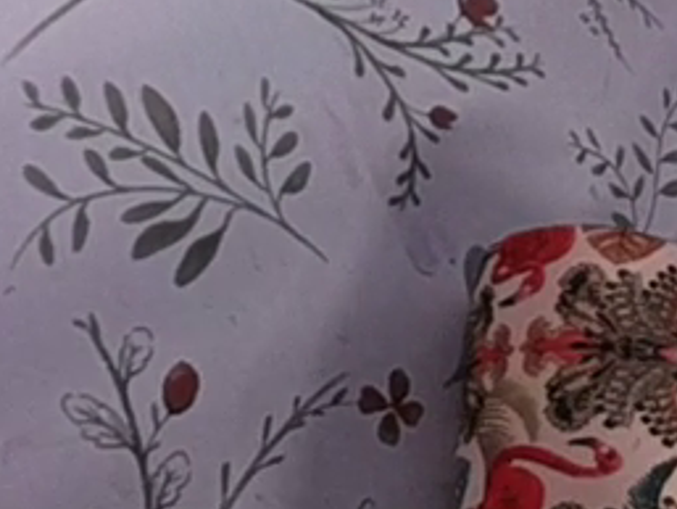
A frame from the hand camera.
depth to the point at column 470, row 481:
13.3 cm
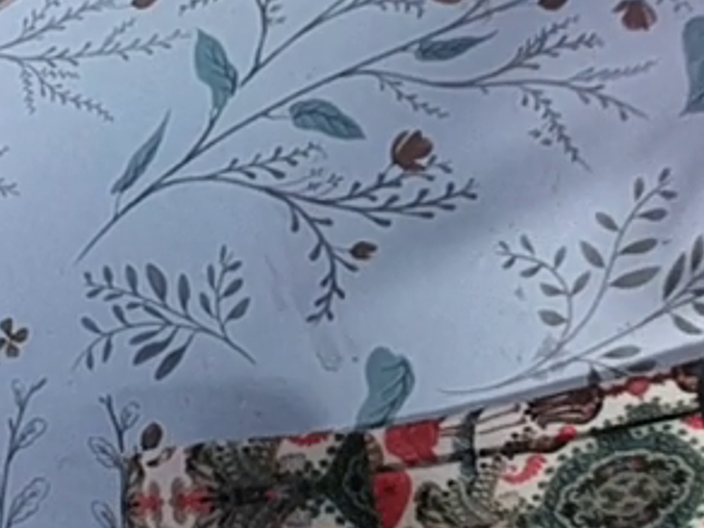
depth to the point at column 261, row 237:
22.2 cm
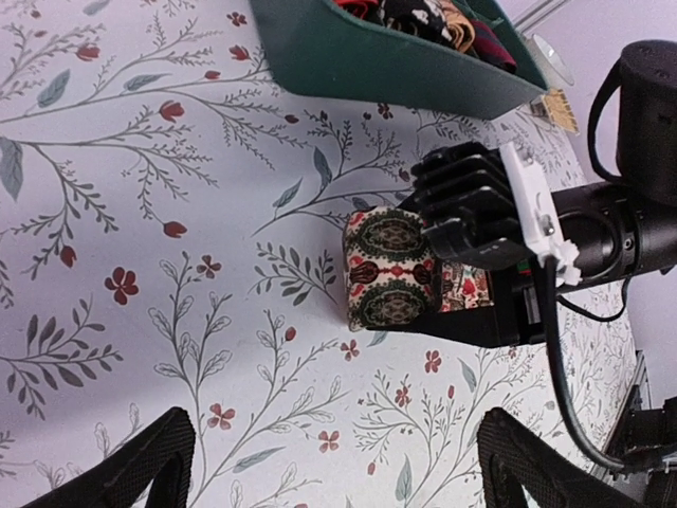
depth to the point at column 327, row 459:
17.8 cm
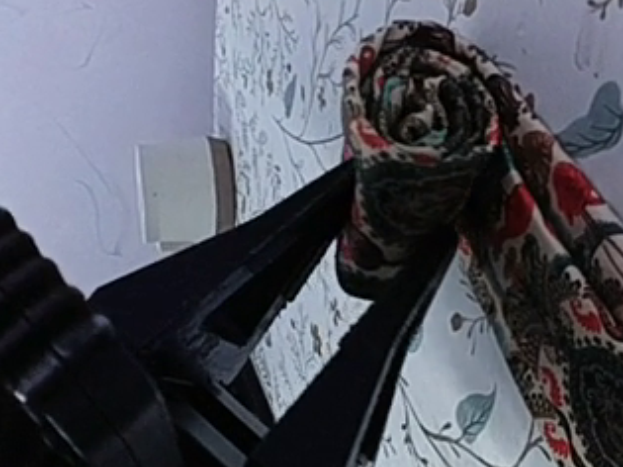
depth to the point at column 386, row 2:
23.7 cm
